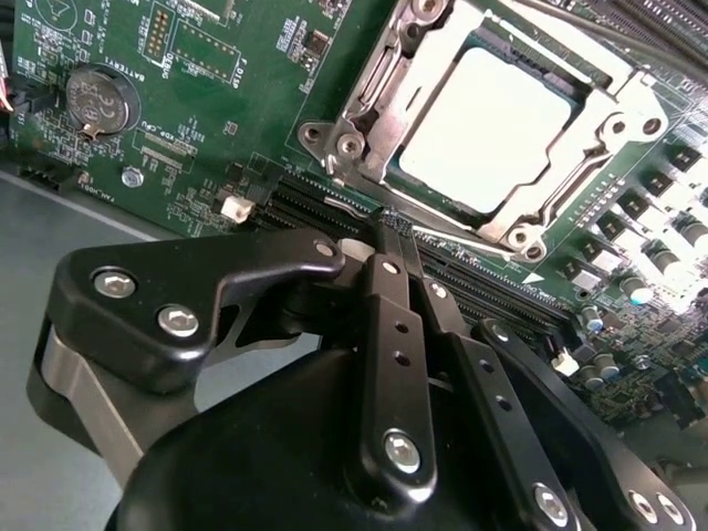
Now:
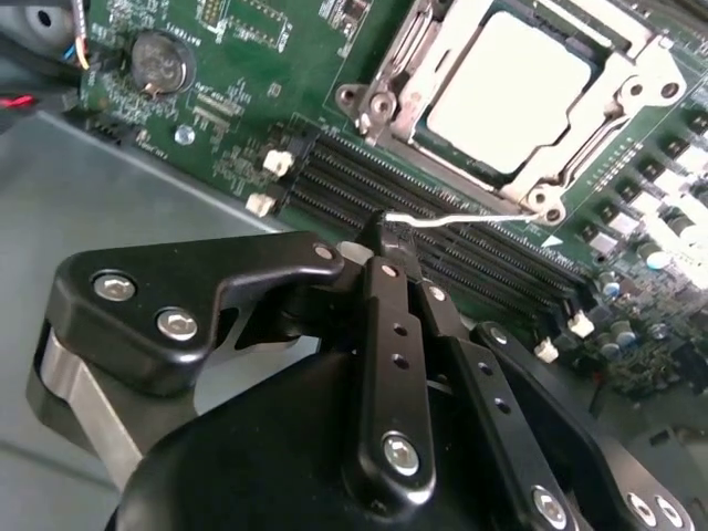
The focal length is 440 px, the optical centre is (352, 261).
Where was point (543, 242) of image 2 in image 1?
[524, 279]
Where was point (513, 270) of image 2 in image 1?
[494, 308]
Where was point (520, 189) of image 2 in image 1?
[499, 228]
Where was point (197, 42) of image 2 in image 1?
[141, 77]
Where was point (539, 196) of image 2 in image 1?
[519, 235]
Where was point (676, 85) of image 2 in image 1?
[658, 121]
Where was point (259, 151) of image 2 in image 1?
[216, 192]
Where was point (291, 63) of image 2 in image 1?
[248, 100]
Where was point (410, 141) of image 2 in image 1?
[382, 181]
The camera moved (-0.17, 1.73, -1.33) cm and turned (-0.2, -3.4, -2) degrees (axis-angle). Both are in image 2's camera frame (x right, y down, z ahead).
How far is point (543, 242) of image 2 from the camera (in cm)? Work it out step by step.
In image 1: (524, 279)
Lens distortion: small
Without the rotation = (524, 279) rotated by (0.2, 3.4, 2) degrees = (554, 285)
Parallax in y = 285 − 242 = 43 px
Pixels from centre = 285 − 261 = 24 px
Depth = (focal length × move down − pixels from centre × move ahead) ÷ parallax = (440 × 1.73 − 24 × (-1.33)) ÷ 43 = (761.2 − (-31.92)) ÷ 43 = 793.12 ÷ 43 = 18.4 cm
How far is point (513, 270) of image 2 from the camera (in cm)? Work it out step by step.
In image 1: (494, 308)
Lens distortion: small
Without the rotation = (494, 308) rotated by (0.2, 3.4, 2) degrees = (522, 313)
Parallax in y = 313 − 270 = 43 px
Pixels from centre = 313 − 261 = 52 px
Depth = (focal length × move down − pixels from centre × move ahead) ÷ parallax = (440 × 1.73 − 52 × (-1.33)) ÷ 43 = (761.2 − (-69.16)) ÷ 43 = 830.36 ÷ 43 = 19.3 cm
